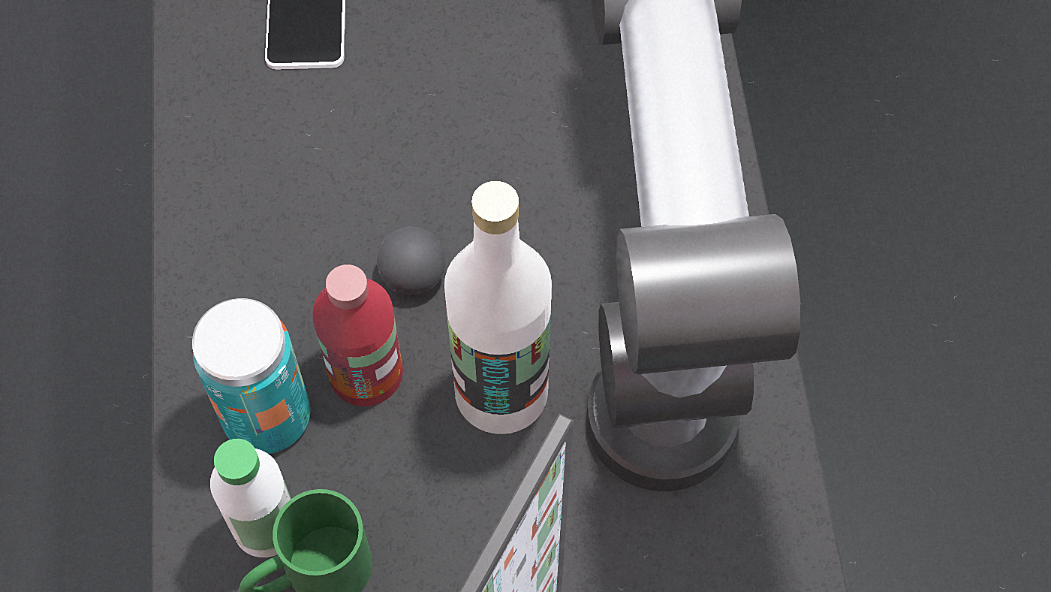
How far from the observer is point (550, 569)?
35.72 inches

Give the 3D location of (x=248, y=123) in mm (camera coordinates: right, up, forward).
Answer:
(-247, 153, 1383)

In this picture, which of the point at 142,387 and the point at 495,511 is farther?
the point at 142,387

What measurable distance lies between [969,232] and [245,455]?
1.289 meters

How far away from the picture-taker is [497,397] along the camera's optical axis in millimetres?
1182

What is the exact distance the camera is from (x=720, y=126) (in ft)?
3.359

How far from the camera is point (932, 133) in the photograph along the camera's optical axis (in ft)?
7.076

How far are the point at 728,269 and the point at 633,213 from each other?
41.0cm

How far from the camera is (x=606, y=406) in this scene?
3.850 ft

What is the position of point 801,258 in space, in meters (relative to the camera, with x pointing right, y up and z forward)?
(0.367, 0.049, 2.066)

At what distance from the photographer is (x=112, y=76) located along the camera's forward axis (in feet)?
7.218

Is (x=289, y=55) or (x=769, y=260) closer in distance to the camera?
(x=769, y=260)

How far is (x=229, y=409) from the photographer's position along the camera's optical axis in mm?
1159

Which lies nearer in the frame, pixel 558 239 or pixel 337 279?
pixel 337 279

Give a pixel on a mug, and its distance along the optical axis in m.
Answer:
(316, 545), 1.201 m

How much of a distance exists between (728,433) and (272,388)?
353 mm

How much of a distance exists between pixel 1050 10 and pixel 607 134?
3.758 ft

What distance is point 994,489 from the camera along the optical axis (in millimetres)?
1918
